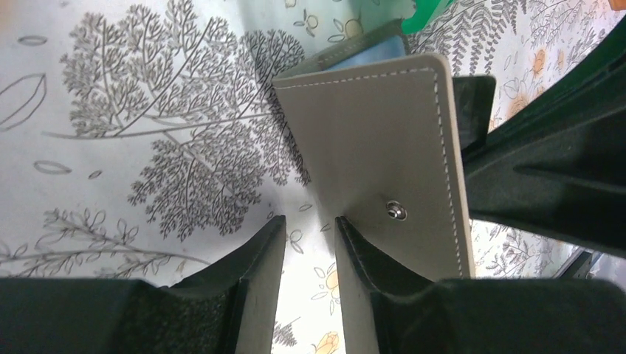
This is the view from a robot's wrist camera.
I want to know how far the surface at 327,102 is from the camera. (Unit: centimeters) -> 11.1 centimeters.
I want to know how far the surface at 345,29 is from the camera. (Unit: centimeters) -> 15.1 centimeters.
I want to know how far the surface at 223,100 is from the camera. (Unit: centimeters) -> 12.5 centimeters.
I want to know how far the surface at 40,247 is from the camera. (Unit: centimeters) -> 10.1 centimeters.
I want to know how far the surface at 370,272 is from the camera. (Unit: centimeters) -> 8.1 centimeters.
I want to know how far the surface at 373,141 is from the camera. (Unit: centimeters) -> 10.4 centimeters.
